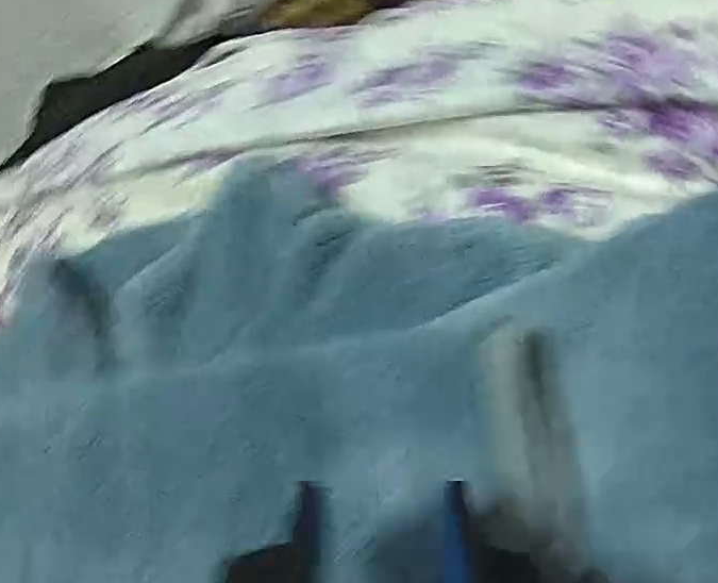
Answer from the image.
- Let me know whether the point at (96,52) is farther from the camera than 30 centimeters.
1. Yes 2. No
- 1
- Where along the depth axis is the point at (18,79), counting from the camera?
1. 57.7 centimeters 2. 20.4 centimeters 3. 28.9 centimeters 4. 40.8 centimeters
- 1
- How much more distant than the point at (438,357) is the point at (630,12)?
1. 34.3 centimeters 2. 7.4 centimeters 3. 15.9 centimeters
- 2
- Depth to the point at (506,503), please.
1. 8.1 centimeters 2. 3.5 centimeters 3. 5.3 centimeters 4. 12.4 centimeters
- 4
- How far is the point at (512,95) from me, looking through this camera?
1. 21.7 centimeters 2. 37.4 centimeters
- 1
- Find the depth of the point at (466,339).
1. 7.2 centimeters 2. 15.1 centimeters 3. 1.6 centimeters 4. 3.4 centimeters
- 2
